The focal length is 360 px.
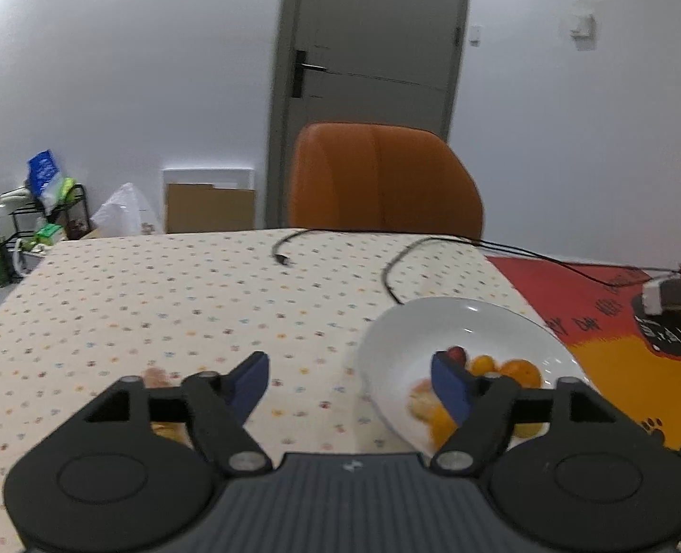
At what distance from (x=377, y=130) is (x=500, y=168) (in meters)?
0.771

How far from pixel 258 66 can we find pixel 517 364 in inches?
61.39

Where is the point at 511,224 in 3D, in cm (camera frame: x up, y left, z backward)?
(19.2, -62.9, -119.0)

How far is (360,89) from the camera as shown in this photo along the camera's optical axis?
145.8cm

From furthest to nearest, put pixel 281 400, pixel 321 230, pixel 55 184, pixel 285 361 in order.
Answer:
1. pixel 55 184
2. pixel 321 230
3. pixel 285 361
4. pixel 281 400

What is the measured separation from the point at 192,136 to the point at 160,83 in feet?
1.020

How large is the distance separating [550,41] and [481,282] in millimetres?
1015

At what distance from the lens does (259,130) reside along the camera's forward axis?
149.3 cm

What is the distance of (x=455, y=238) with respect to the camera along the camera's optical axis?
1.858 feet

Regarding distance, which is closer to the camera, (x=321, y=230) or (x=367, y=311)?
(x=367, y=311)

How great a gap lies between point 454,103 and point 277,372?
5.500ft

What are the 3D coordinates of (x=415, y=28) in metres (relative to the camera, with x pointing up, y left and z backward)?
(1.158, -0.341, -1.333)

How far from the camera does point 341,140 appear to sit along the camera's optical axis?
62.8cm

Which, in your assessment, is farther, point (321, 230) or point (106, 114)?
point (106, 114)

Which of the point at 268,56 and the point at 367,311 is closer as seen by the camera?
the point at 367,311

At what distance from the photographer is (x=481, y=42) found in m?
1.240

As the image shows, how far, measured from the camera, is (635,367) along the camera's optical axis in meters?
0.317

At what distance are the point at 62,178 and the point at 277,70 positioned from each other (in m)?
1.195

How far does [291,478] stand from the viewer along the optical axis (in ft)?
0.179

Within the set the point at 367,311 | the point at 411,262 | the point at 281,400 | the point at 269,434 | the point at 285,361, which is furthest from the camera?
the point at 411,262

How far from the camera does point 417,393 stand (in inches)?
10.15

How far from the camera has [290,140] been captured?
1.532m

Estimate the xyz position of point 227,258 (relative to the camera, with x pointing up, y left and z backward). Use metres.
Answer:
(0.023, 0.146, -0.443)
